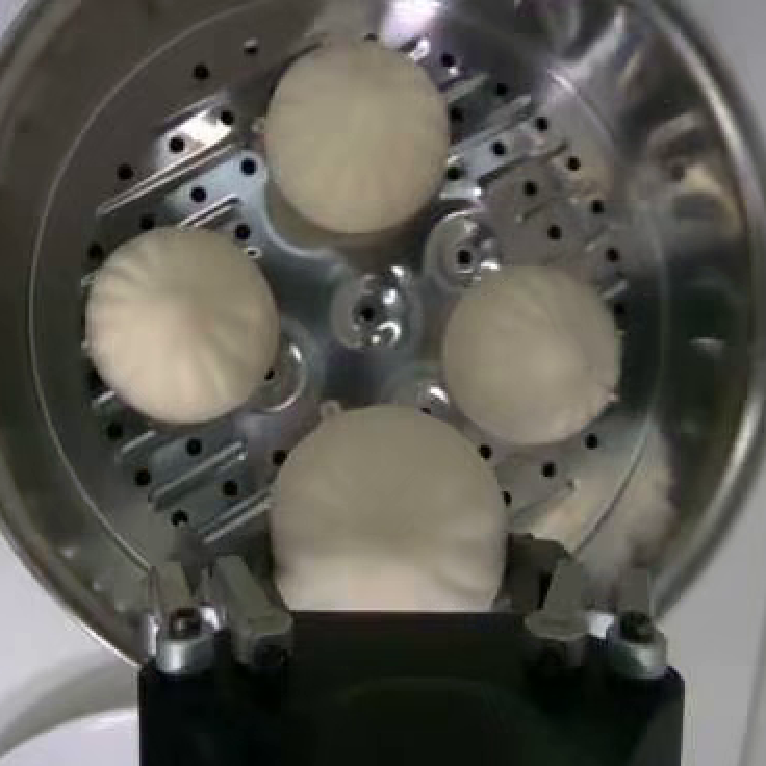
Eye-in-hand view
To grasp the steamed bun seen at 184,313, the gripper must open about 72 millimeters.
